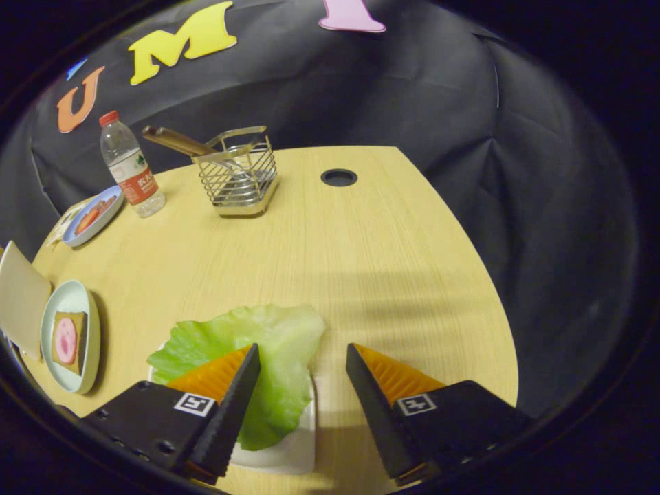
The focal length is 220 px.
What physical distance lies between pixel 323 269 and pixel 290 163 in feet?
0.902

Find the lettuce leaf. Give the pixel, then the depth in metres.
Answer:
(283, 367), 0.126 metres

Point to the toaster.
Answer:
(19, 300)

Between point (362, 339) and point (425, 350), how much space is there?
56 mm

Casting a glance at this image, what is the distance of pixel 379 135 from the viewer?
0.547 m

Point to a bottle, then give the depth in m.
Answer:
[130,167], 0.211 m

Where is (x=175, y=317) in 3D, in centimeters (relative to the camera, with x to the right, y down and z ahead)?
(-15.0, 8.0, 16.9)

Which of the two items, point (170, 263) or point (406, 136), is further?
point (406, 136)

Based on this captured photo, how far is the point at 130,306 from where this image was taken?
0.556 ft

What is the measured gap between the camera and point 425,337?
0.525 ft

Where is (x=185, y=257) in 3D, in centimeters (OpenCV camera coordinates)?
(-17.3, 1.3, 22.6)

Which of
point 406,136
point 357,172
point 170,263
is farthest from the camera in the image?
point 406,136

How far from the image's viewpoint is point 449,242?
0.790 feet

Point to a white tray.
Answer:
(291, 455)

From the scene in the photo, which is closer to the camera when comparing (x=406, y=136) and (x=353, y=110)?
(x=353, y=110)

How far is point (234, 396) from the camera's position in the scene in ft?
0.234

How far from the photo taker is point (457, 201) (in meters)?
0.662

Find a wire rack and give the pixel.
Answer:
[238, 175]

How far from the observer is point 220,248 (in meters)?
0.236

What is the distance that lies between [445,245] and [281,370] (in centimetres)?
22.6

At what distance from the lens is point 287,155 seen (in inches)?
16.52

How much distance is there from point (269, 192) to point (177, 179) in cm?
28.8

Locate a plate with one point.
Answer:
[71,302]
